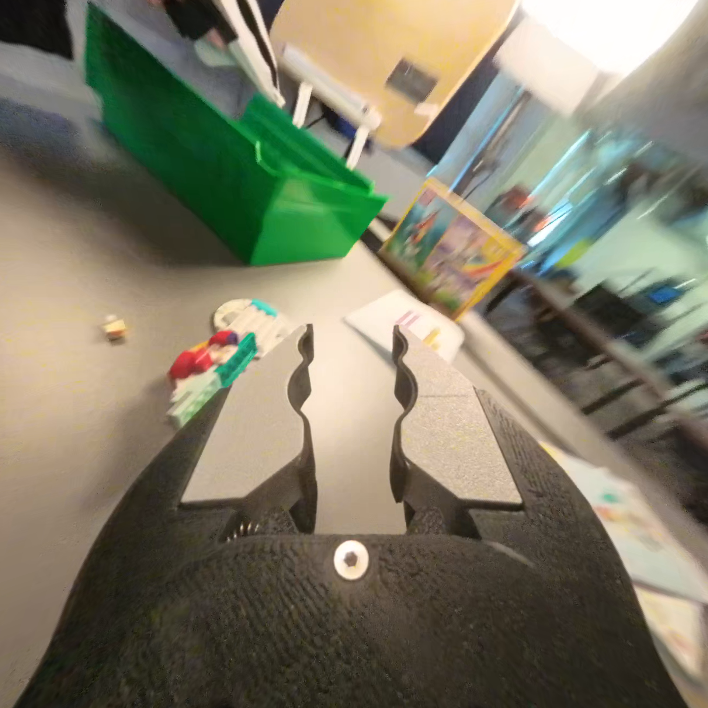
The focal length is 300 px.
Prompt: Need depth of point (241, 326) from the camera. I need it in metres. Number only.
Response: 0.22

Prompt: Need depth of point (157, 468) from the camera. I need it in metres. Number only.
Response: 0.07

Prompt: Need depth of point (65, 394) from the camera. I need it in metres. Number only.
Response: 0.14

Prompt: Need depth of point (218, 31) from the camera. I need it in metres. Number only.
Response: 0.26

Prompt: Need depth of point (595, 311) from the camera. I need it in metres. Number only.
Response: 2.61

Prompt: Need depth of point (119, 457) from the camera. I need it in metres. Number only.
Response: 0.14

